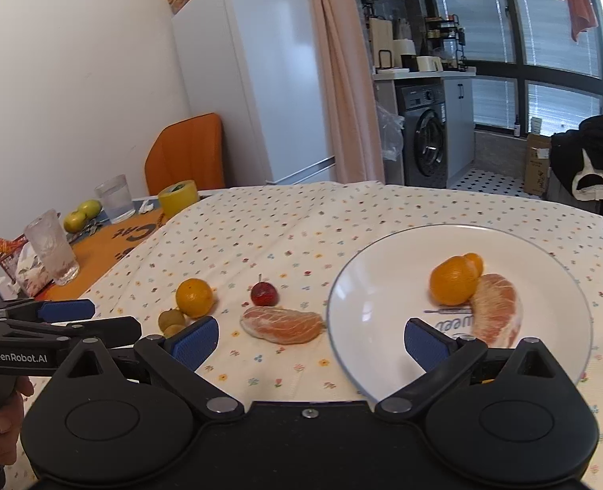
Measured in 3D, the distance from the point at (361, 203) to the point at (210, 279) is 24.2 cm.
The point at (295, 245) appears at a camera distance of 35.8 cm.
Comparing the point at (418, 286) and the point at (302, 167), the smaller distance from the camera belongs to the point at (418, 286).
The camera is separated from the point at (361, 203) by 43.3 cm.
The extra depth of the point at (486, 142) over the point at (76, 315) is 195.4 cm.
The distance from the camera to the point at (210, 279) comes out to 33.3 cm.
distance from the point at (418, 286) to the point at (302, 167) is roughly 94.0 cm
